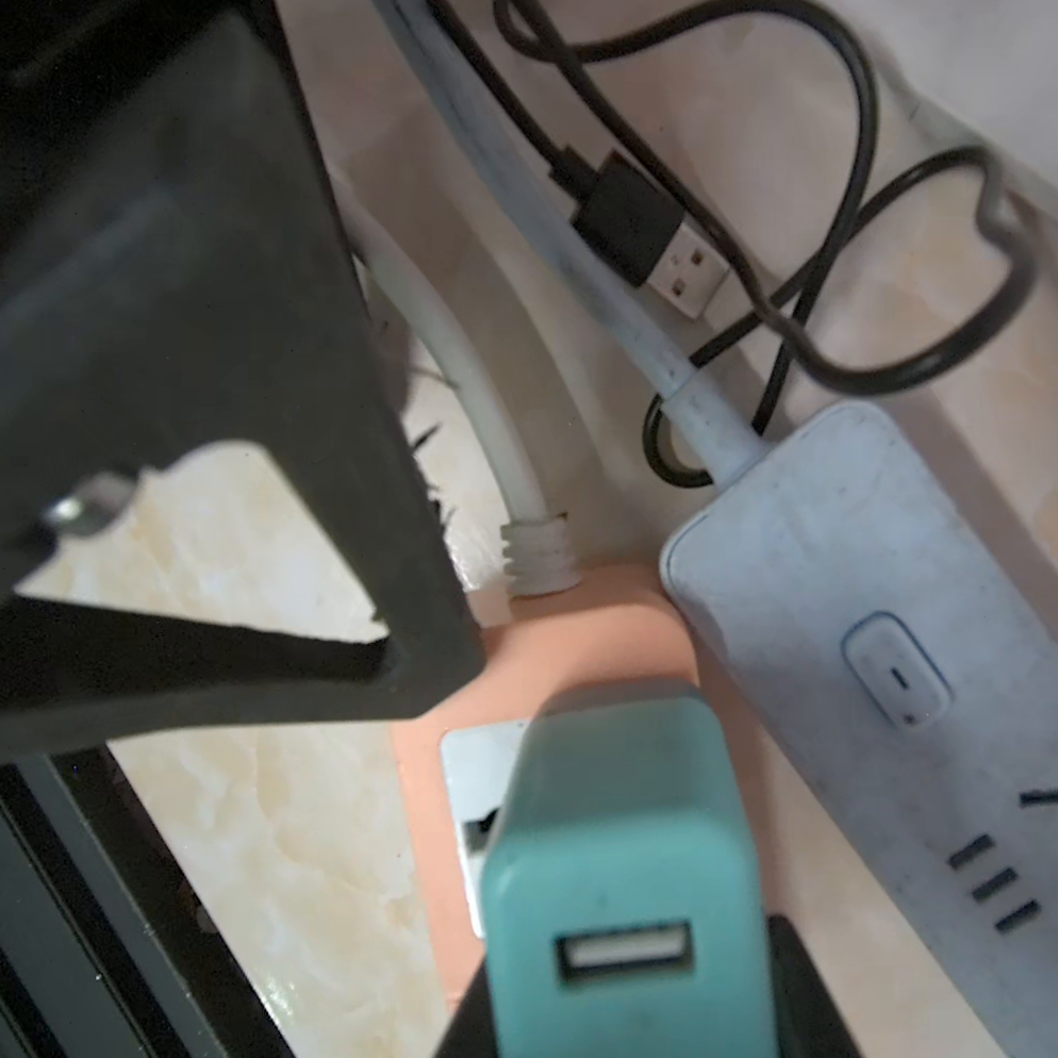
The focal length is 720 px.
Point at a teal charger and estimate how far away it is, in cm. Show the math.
Position in the image: (618, 878)
Opposite edges: (487, 972), (768, 946)
Span in the image = √((768 - 487)² + (972 - 946)²) = 282 px
True span ≈ 2.7 cm
Depth = focal length × true span / span in the image = 720 × 2.7 / 282 = 6.9 cm
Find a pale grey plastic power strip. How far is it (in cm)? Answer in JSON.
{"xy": [1015, 829], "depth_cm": 11.7}
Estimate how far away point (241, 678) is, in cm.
8.4
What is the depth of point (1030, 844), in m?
0.117
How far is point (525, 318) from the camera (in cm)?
14.3
